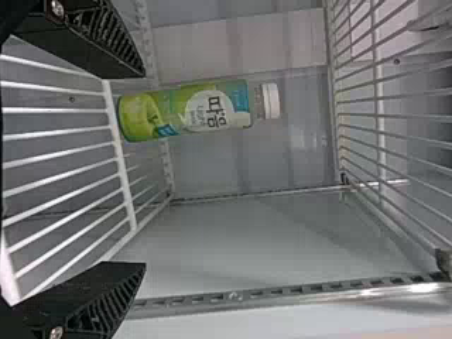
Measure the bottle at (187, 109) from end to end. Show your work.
True span ≈ 17.5 cm
Edges: (119, 119), (279, 98)
Span in the image = √((279 - 119)² + (119 - 98)²) = 161 px
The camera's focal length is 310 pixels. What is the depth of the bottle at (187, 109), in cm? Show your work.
Depth = focal length × true span / span in the image = 310 × 17.5 / 161 = 33.7 cm
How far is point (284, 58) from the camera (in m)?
0.475
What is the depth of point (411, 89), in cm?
49.1
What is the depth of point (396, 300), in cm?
20.0
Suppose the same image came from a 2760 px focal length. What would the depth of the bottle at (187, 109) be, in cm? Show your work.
Depth = focal length × true span / span in the image = 2760 × 17.5 / 161 = 300.0 cm
